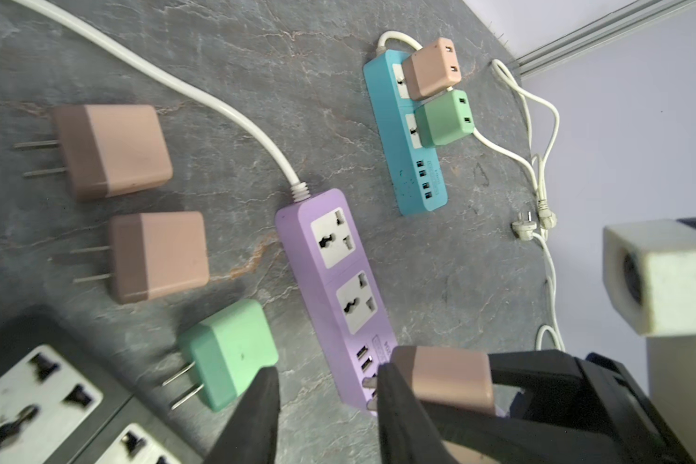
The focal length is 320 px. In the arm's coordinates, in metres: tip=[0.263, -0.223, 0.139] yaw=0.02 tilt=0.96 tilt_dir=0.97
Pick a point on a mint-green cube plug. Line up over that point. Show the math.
Mint-green cube plug: at (229, 351)
Going straight down, the gripper lands at: (197, 346)
Error right in the picture ~ 0.018 m
Error up in the picture ~ -0.003 m
Picture right, in the arm's axes = (cos(yaw), sin(yaw)) = (cos(0.02), sin(0.02)) = (1.000, 0.020)
Picture up, in the arm's axes = (-sin(yaw), cos(yaw)) = (-0.020, 1.000)
Move = error right * picture right + error up * picture up = 0.018 * (1.000, 0.020) + (-0.003) * (-0.020, 1.000) = (0.018, -0.003) m
Target = tip + move = (0.263, -0.223) + (0.018, -0.003) = (0.281, -0.226) m
Distance to move = sqrt(0.018**2 + (-0.003)**2) = 0.018 m
Lined up to begin with (within 0.02 m)? 0.018 < 0.02, so yes
